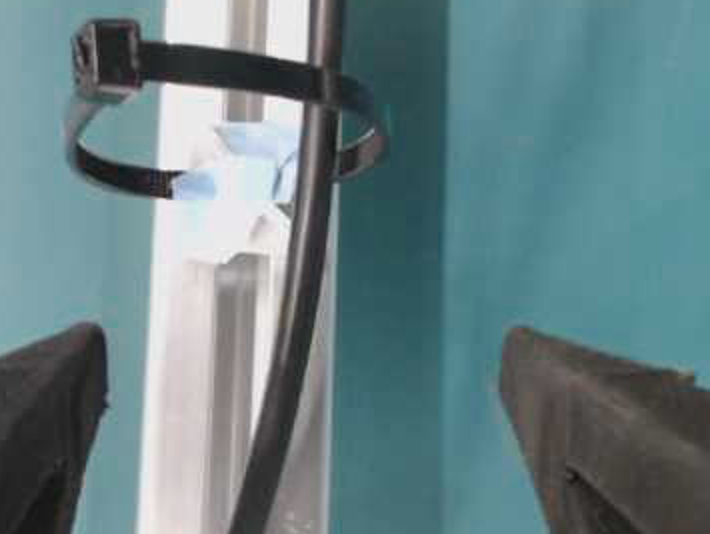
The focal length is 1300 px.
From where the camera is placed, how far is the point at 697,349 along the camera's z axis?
233mm

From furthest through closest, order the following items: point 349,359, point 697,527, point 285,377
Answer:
point 349,359 → point 285,377 → point 697,527

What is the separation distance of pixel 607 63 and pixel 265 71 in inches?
4.67

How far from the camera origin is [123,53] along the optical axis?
0.418 feet

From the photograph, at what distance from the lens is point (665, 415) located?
4.20 inches

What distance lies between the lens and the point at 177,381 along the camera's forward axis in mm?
194

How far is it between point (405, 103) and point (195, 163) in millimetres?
56

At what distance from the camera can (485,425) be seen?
227 millimetres

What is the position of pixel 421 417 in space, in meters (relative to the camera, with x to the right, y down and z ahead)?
(0.011, 0.026, 0.226)

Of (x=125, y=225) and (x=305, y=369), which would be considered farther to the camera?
(x=125, y=225)

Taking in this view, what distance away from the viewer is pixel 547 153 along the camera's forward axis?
0.239 meters

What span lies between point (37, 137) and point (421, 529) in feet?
0.318

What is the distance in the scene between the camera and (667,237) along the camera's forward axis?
0.779ft

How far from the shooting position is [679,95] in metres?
0.244

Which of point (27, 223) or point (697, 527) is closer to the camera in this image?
point (697, 527)

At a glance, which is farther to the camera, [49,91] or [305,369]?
[49,91]

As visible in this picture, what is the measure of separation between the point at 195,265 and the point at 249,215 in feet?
0.042

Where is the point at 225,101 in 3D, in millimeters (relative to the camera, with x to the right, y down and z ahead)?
(-20, -26, 203)

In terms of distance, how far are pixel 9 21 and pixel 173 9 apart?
1.67 inches

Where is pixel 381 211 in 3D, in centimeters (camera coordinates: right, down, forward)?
(0.5, -1.0, 23.3)

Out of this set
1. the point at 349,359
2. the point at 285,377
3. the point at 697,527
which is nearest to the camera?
the point at 697,527

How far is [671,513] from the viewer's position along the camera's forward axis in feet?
0.328
